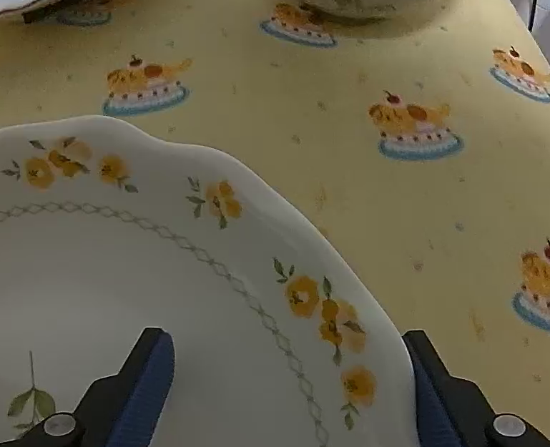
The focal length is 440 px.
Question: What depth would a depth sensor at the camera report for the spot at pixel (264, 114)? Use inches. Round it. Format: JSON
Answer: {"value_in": 7}

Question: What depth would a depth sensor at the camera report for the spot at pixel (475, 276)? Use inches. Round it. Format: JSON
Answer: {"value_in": 6}

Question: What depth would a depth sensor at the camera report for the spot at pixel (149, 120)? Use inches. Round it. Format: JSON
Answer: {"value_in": 7}

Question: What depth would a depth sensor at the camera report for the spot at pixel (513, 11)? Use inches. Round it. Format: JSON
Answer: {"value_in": 9}

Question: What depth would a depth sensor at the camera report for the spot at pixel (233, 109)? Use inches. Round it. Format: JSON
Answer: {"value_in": 7}

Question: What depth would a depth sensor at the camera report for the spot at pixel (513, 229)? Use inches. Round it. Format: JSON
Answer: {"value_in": 6}

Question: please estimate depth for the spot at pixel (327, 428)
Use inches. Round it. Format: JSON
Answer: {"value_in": 4}

